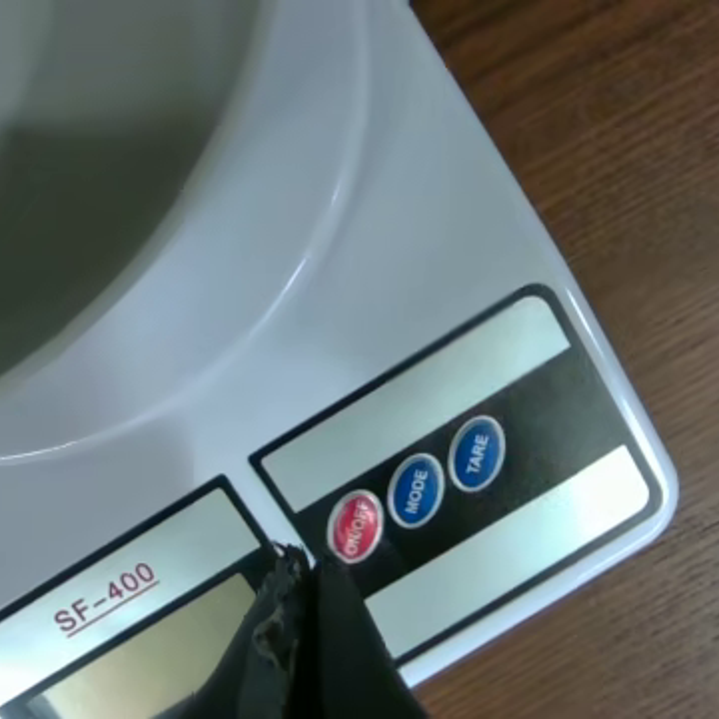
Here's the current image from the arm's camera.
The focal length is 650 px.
Would a robot that believes the display at pixel 142,670 is further left than the red button at pixel 354,524 in this view be mistaken?

no

If the arm picks up the display at pixel 142,670 and sets it down on the red button at pixel 354,524, is its sideways motion in the image rightward?

yes

